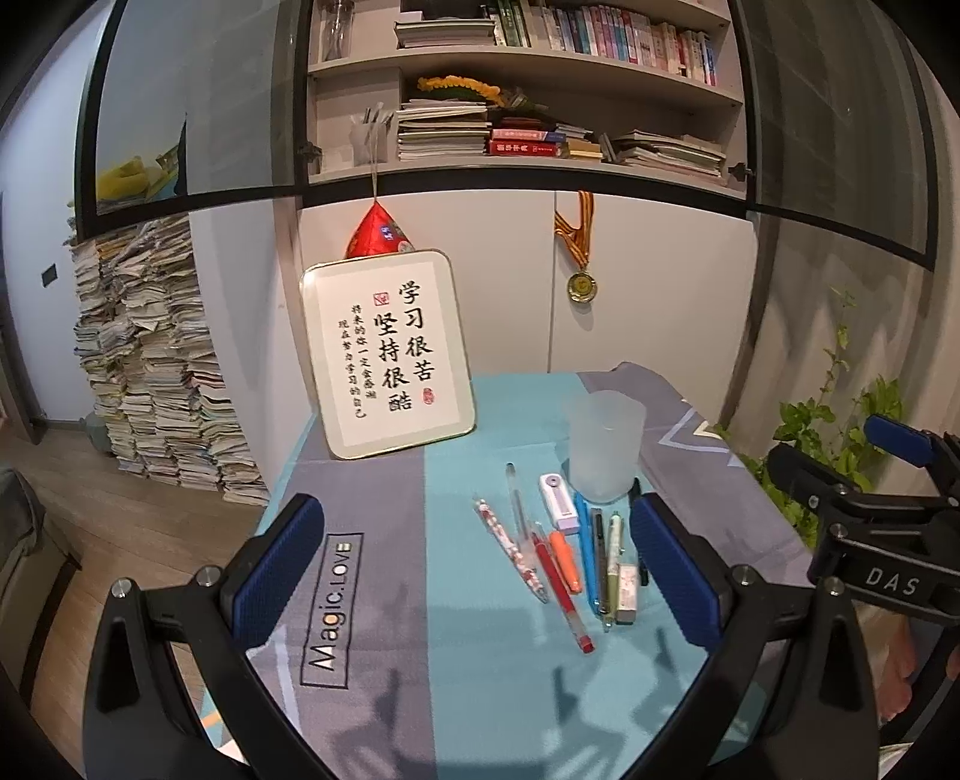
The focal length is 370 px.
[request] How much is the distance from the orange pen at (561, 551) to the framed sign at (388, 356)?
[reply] 29.2 centimeters
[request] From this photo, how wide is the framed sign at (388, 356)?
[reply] 18.8 centimeters
